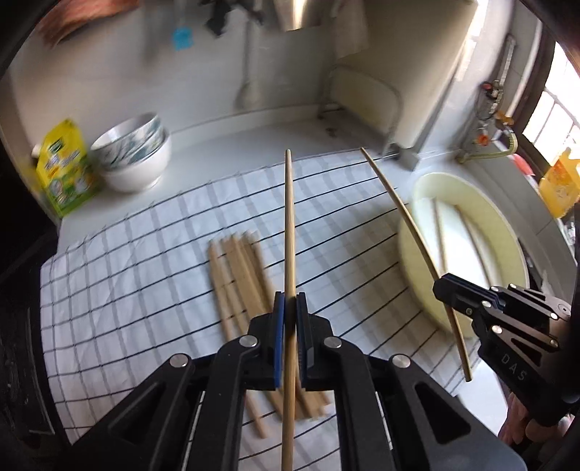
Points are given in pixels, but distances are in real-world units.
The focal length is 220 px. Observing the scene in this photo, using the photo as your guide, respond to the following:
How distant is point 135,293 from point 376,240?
34.6 cm

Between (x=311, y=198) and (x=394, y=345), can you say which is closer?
(x=394, y=345)

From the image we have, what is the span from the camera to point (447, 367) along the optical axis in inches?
8.32

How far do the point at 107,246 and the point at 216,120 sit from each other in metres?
0.322

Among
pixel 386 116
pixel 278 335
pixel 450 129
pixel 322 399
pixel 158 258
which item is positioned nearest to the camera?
pixel 278 335

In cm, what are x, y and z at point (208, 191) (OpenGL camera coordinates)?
(-12.1, 7.7, -31.0)

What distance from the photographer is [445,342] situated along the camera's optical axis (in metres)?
0.231

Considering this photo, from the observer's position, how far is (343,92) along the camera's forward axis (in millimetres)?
413

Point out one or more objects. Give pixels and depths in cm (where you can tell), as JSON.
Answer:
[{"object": "white cloth", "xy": [145, 253], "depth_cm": 26.2}, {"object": "yellow-green packet", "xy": [65, 170]}]

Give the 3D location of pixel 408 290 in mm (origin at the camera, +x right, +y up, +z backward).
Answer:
(167, -65, -275)

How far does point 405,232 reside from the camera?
0.897ft

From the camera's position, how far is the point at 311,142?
445 mm

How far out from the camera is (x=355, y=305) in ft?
0.847

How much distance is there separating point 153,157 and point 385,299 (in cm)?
38.7

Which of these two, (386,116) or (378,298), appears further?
(386,116)

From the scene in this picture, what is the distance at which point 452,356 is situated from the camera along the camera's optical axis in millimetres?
219

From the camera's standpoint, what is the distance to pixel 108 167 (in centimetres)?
23.6

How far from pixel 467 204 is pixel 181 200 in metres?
0.522
